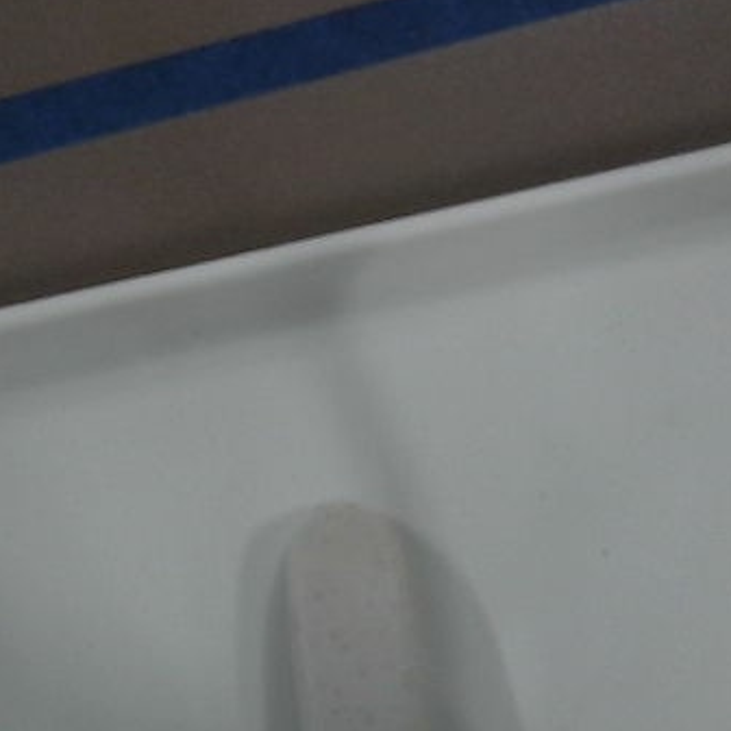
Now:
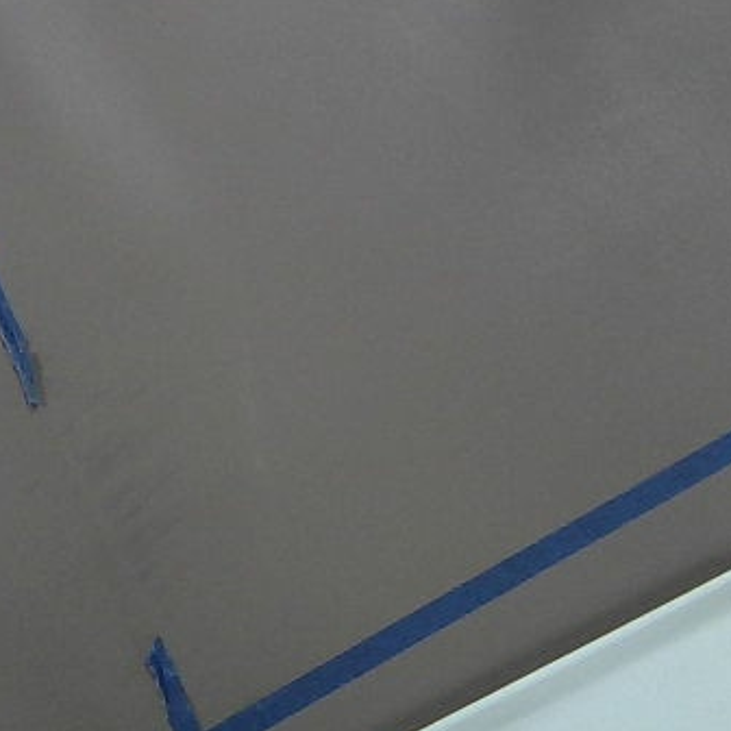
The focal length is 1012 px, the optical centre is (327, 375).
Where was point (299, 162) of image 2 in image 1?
out of view
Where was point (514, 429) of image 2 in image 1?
out of view
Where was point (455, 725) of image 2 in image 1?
[133, 319]
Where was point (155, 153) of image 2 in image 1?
out of view
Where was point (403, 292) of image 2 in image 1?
out of view
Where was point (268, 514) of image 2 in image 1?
out of view
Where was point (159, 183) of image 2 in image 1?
out of view
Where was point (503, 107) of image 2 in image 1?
out of view
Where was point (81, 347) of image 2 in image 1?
out of view
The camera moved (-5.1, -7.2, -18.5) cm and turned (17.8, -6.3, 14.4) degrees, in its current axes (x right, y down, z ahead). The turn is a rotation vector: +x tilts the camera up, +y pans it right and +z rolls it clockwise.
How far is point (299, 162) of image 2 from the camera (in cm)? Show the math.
Match in image 1: out of view, so can't triangulate
Estimated depth ≈ 42.6 cm
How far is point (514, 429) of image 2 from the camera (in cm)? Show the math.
Match in image 1: out of view, so can't triangulate
Estimated depth ≈ 37.5 cm
